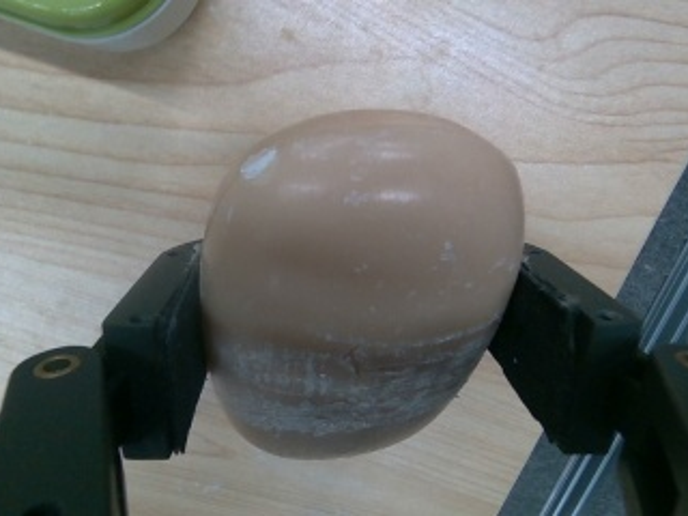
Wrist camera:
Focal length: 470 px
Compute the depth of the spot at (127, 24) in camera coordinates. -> Approximately 3 inches.
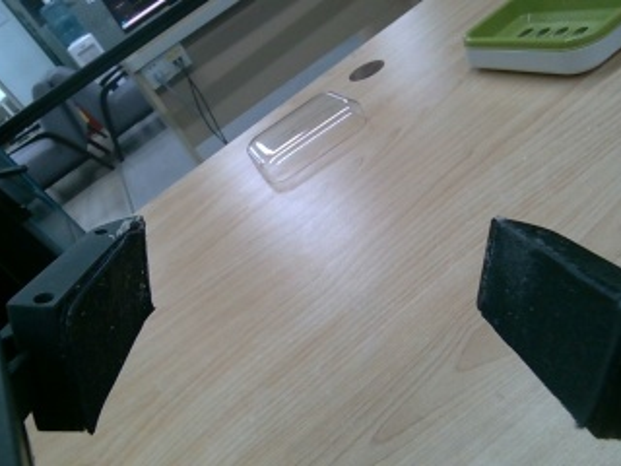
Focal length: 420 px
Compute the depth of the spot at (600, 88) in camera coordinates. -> Approximately 14 inches.
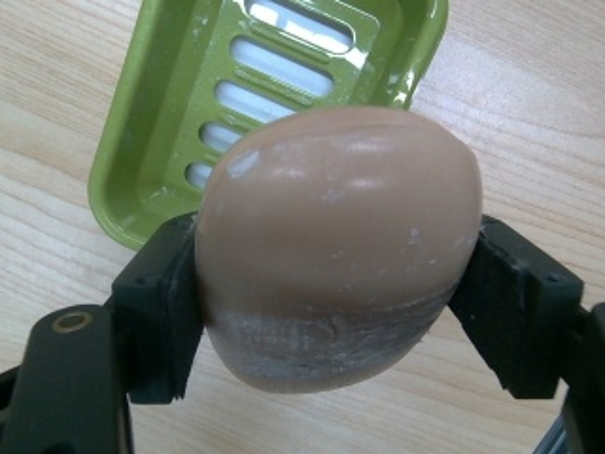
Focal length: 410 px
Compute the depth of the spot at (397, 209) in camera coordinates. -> Approximately 3 inches.
